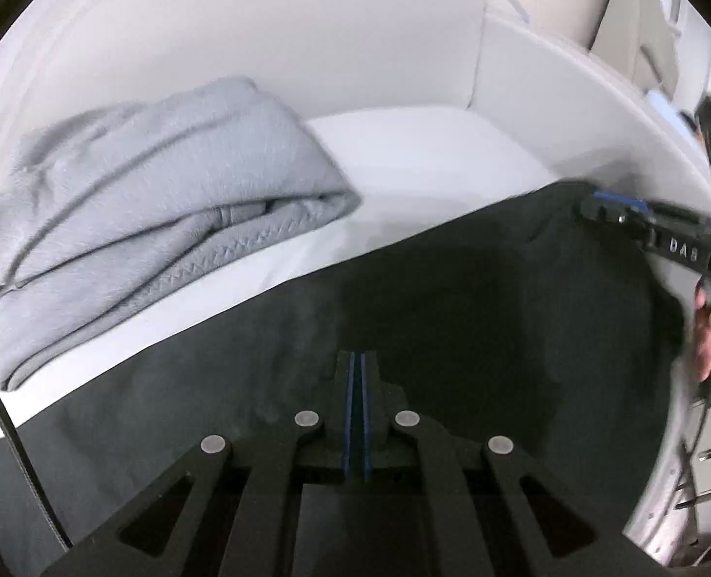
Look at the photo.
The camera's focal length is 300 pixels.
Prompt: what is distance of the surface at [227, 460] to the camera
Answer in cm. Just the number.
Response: 6.0

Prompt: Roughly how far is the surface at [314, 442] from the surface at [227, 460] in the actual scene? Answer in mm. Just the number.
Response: 24

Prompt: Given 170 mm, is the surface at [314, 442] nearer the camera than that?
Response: Yes.

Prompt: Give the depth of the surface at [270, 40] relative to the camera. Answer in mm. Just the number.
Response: 315

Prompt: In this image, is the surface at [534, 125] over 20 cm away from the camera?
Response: Yes.

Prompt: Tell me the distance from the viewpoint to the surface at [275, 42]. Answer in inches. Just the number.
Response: 12.6

